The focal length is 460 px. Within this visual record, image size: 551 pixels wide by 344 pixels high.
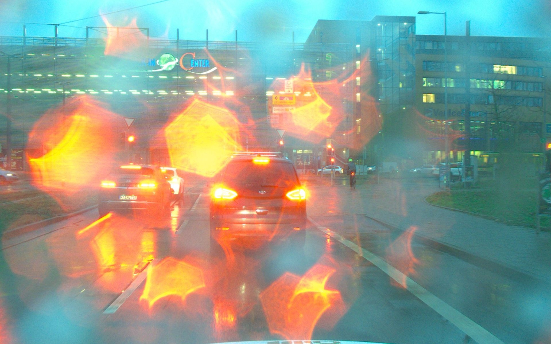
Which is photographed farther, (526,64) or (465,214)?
(465,214)

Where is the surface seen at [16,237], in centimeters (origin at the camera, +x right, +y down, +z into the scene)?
(-554, 136, 973)

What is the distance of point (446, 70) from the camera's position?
91.8 feet

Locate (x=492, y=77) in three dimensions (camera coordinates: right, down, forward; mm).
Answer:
(3940, -1629, 8617)

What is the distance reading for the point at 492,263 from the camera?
24.7ft

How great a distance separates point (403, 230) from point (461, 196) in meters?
9.19

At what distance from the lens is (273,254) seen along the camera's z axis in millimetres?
8129

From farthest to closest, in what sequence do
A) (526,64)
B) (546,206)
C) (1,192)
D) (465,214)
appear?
(1,192)
(465,214)
(546,206)
(526,64)

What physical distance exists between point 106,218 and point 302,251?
787 centimetres

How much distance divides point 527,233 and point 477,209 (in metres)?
4.04

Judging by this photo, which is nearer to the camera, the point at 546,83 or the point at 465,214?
the point at 546,83

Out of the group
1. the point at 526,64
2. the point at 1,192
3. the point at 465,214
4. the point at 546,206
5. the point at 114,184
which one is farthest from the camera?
the point at 1,192

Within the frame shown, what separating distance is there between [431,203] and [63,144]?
6200 centimetres

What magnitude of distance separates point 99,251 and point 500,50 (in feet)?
37.7

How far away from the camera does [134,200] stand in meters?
13.9

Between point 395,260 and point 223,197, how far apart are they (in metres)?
3.15

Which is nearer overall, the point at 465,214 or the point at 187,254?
the point at 187,254

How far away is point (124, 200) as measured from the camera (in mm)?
13820

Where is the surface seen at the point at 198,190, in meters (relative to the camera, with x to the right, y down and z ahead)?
(-1.43, 0.36, 8.15)

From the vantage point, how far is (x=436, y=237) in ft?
33.0

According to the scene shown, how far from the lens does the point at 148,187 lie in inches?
552

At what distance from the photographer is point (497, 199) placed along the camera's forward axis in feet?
57.8

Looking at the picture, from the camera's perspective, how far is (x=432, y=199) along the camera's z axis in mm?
18338
